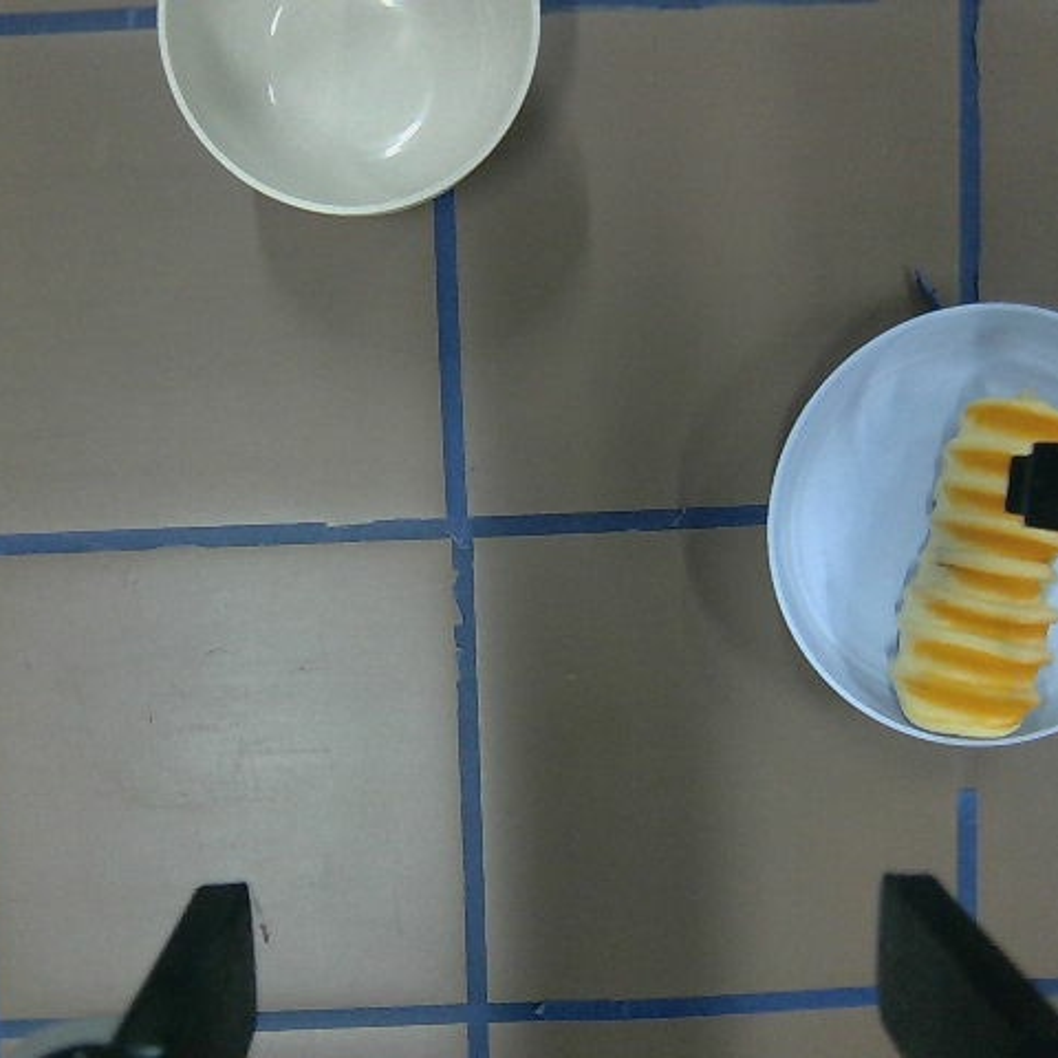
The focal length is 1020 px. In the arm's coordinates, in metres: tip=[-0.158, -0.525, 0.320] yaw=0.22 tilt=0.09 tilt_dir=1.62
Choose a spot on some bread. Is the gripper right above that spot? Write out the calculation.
Bread: pixel (975, 611)
Going straight down, the gripper lands at: (502, 634)
Gap right in the image: about 0.204 m
Gap up in the image: about 0.012 m
Image right, in the arm's axes = (cos(yaw), sin(yaw)) = (cos(0.22), sin(0.22)) = (0.976, 0.218)
Image up, in the arm's axes = (-sin(yaw), cos(yaw)) = (-0.218, 0.976)
Move = gap right * image right + gap up * image up = 0.204 * (0.976, 0.218) + 0.012 * (-0.218, 0.976) = (0.196, 0.056) m
Goal = tip + move = (-0.158, -0.525) + (0.196, 0.056) = (0.038, -0.469) m
Distance to move = sqrt(0.196^2 + 0.056^2) = 0.204 m
Lined up (within 0.02 m)? 0.204 >= 0.02, so no
